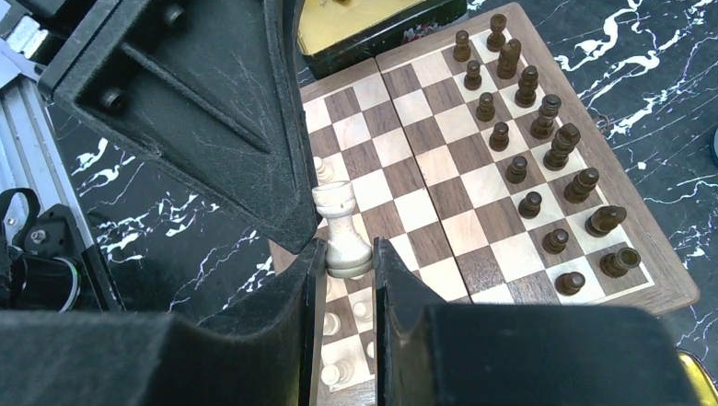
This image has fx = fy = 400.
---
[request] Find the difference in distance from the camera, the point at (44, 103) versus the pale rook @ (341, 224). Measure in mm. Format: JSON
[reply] {"result_mm": 402}
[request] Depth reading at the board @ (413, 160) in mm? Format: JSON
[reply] {"result_mm": 338}
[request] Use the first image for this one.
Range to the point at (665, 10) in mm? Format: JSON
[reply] {"result_mm": 352}
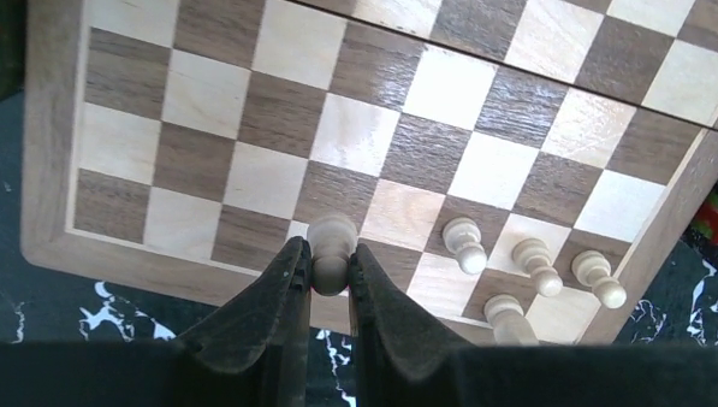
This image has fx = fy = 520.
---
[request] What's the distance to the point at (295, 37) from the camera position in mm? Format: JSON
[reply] {"result_mm": 193}
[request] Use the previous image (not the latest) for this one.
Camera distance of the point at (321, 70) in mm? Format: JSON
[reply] {"result_mm": 383}
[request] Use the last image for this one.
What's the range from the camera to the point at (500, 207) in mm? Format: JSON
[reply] {"result_mm": 230}
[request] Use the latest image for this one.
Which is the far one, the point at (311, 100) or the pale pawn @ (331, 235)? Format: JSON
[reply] {"result": "point at (311, 100)"}
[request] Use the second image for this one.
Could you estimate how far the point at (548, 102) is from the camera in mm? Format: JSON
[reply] {"result_mm": 210}
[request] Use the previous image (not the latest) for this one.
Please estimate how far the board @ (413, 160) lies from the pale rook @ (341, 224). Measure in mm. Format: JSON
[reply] {"result_mm": 215}
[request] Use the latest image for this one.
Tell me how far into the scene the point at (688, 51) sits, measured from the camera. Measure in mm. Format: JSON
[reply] {"result_mm": 204}
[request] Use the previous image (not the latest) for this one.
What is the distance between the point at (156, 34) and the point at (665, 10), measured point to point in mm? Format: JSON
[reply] {"result_mm": 434}
